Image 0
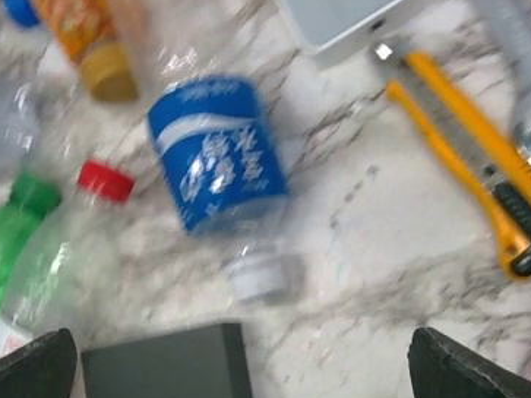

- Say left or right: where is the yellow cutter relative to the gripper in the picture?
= right
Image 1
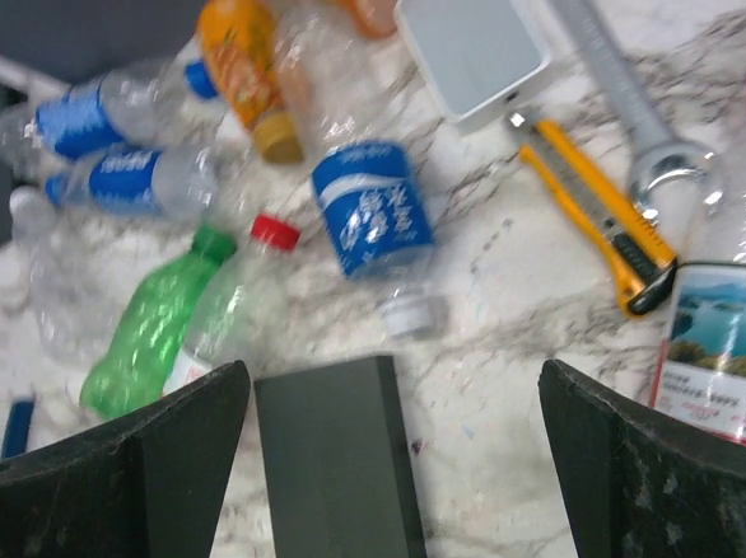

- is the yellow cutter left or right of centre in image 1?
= right
